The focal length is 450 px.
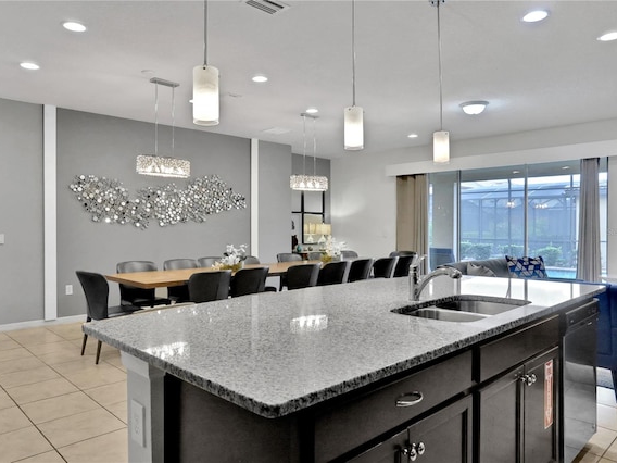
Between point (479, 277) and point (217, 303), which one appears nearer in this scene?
point (217, 303)

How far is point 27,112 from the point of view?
5.39 meters

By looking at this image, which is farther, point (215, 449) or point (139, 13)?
point (139, 13)

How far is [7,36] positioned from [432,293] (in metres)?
3.79

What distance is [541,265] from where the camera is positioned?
19.8ft

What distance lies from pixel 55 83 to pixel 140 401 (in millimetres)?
4435

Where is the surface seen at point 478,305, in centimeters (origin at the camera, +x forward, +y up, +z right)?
(236, -39, 89)

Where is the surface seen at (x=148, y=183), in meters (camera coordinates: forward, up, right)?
(6.42, 0.70, -2.33)

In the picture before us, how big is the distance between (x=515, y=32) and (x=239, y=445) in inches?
143

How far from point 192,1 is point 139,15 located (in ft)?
1.54

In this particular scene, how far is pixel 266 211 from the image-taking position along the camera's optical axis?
312 inches

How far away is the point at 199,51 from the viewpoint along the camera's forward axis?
3.83 m

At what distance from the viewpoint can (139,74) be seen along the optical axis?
4.39 meters

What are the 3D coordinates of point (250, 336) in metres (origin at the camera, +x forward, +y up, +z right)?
(1.49, -0.35, -0.20)

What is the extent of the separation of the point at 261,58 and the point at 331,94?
50.5 inches

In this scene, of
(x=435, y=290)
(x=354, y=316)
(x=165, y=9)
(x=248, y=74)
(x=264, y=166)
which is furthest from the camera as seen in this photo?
(x=264, y=166)

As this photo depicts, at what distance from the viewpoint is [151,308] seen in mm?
4544

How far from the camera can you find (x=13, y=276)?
529cm

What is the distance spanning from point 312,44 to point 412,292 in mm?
2409

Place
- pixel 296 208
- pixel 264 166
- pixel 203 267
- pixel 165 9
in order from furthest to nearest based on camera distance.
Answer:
pixel 296 208, pixel 264 166, pixel 203 267, pixel 165 9

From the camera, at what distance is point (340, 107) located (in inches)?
221

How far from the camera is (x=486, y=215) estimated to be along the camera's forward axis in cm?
781

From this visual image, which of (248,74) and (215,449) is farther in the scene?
(248,74)
